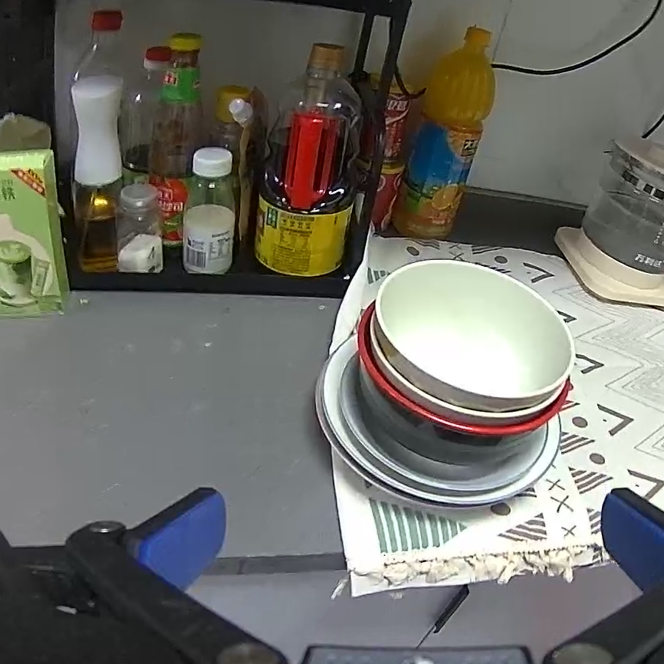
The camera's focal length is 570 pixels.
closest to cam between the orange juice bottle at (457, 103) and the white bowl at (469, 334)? Going with the white bowl.
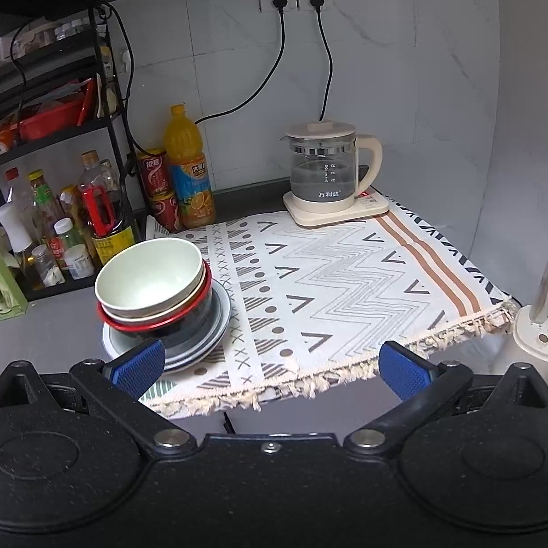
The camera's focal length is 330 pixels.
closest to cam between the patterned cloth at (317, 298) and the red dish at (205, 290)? Going with the red dish.
